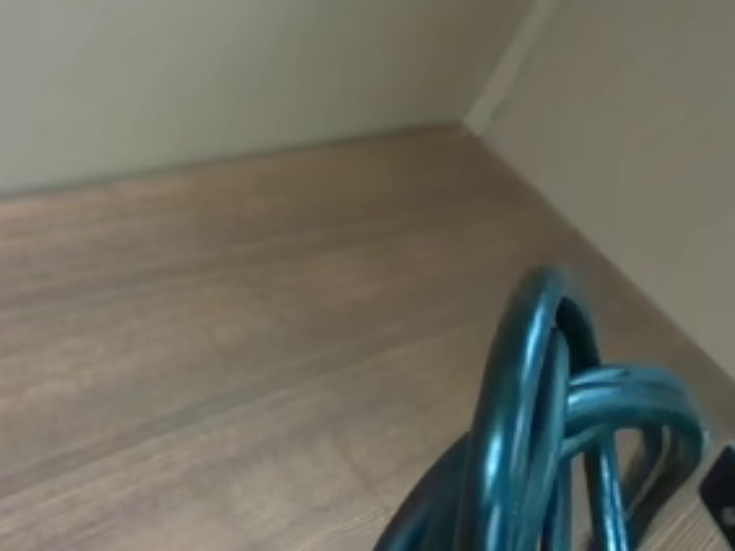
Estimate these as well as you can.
<question>At what distance from the camera does the point at column 128, row 14 appear, in mm? Leave out the unit.</question>
<answer>628</answer>
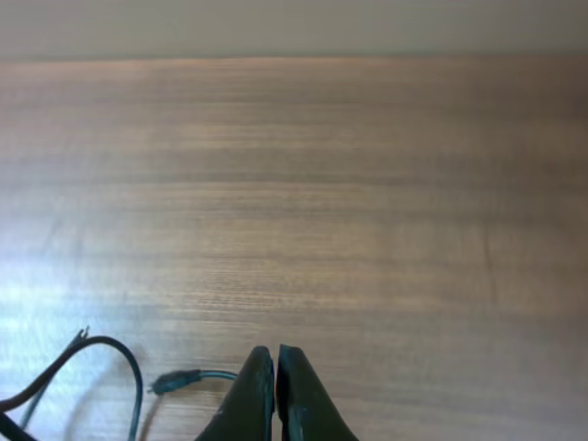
<question>At what distance from the camera does the point at column 381, row 93 appear, in mm? Leave out the unit.</question>
<answer>548</answer>
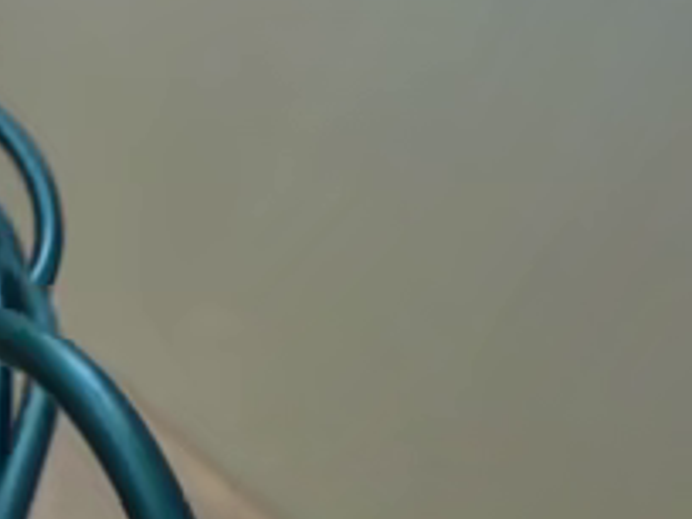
<question>At what distance from the camera does the point at column 181, row 212 appear, in mm? Leave out the unit.</question>
<answer>785</answer>
